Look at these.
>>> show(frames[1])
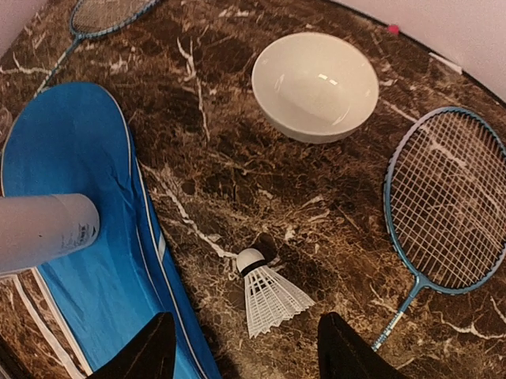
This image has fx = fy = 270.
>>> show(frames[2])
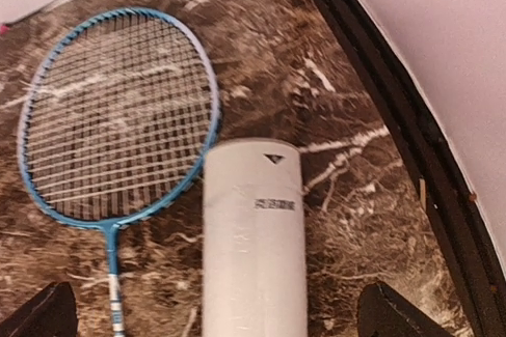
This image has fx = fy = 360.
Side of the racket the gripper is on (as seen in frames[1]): left
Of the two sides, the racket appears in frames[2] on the left.
